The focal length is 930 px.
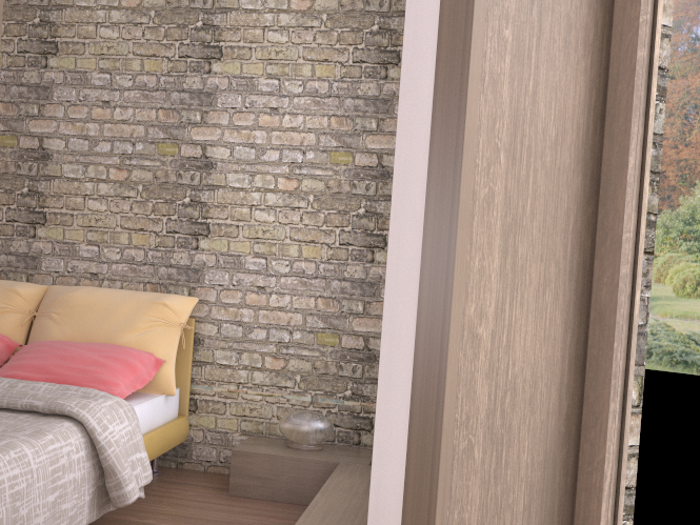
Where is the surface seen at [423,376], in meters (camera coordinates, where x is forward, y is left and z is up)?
(2.04, -0.16, -0.25)

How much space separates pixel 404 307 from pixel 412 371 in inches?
5.9

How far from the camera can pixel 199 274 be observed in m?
5.24

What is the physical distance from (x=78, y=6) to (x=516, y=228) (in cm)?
408

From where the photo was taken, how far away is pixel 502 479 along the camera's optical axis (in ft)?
6.77

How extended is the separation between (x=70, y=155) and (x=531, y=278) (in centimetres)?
391

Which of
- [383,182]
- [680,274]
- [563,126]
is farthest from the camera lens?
[383,182]

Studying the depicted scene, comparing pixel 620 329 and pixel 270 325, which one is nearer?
pixel 620 329

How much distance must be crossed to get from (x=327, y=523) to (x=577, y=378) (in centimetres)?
171

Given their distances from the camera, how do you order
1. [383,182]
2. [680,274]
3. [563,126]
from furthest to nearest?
[383,182] > [563,126] > [680,274]

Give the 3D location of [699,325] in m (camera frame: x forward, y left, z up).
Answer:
(1.93, -0.70, -0.13)

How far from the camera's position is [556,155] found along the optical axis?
2.10 m

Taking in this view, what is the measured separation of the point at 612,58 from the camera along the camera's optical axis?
214 cm

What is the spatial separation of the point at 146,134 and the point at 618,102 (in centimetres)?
365

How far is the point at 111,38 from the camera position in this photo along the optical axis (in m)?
5.32

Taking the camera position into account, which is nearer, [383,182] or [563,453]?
[563,453]

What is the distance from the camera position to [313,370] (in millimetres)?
5149

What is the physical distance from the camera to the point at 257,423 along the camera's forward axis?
17.0 ft

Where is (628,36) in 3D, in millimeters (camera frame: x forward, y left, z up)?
(2103, -612, 498)

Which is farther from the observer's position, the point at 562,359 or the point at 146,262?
the point at 146,262

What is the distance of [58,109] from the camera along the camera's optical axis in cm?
536

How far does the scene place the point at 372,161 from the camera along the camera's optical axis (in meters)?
5.11

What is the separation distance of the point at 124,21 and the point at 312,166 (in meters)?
1.39
